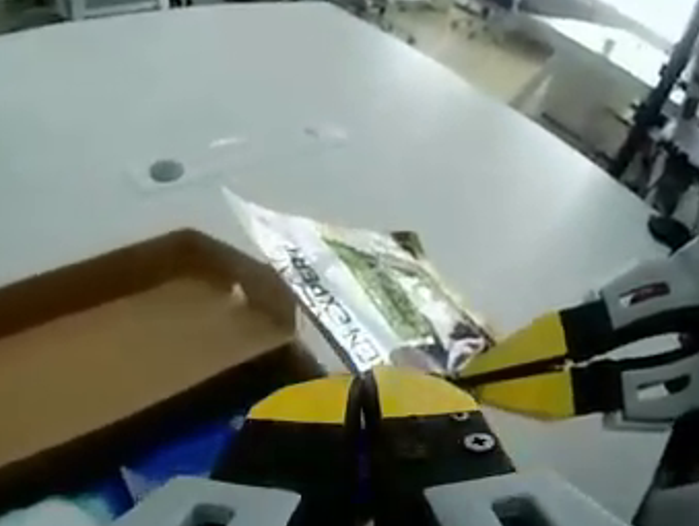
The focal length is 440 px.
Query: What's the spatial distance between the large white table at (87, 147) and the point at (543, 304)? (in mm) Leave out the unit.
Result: 569
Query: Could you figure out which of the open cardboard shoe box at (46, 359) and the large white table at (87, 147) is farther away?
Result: large white table
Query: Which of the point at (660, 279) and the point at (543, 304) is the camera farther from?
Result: point at (543, 304)
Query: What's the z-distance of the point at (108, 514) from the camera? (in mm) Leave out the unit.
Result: 190
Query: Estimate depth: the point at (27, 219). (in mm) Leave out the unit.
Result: 364
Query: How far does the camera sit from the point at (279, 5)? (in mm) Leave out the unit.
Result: 972
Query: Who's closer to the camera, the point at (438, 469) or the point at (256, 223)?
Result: point at (438, 469)
